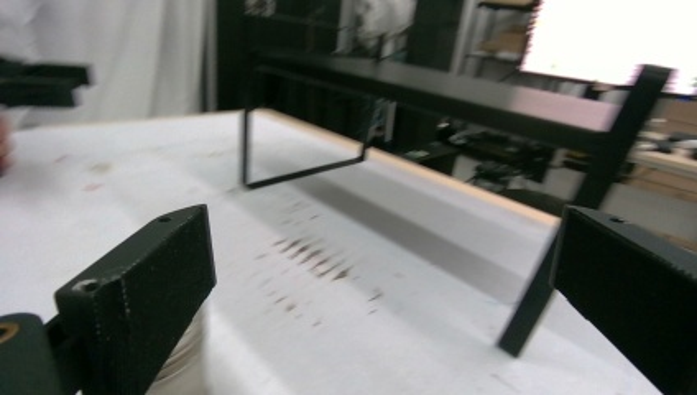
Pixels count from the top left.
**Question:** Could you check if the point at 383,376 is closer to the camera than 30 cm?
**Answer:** yes

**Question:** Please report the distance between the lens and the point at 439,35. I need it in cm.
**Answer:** approximately 223.1 cm

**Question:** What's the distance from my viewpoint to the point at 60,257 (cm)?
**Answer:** approximately 25.9 cm

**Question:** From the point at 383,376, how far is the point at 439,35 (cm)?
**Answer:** approximately 237.7 cm

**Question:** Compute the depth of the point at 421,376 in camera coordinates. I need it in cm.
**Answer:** approximately 20.8 cm

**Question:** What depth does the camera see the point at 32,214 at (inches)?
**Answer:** approximately 12.0 in

